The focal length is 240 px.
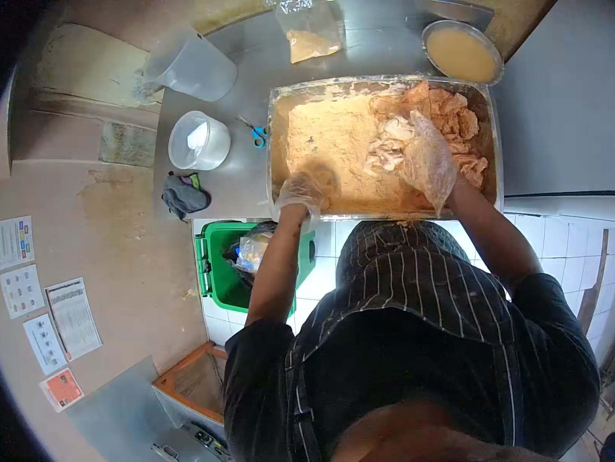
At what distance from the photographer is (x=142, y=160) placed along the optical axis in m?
1.209

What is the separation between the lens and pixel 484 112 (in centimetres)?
38.1

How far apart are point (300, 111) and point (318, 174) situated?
193 millimetres

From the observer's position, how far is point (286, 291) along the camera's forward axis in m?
0.417

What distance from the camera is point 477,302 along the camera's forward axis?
193 millimetres

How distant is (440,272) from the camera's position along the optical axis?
263 mm

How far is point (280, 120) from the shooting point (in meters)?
0.546

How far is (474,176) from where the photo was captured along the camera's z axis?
429 mm

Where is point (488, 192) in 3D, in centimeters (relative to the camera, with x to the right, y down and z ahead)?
(40.0, -9.0, 41.0)

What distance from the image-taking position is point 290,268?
17.01 inches

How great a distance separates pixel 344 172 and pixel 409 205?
0.586 ft

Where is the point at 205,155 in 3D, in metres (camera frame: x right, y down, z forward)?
(-0.292, -0.209, 0.599)

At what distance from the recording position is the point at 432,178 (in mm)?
340

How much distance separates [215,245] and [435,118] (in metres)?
1.020

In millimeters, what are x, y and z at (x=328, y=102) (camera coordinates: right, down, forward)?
(45, -335, 551)
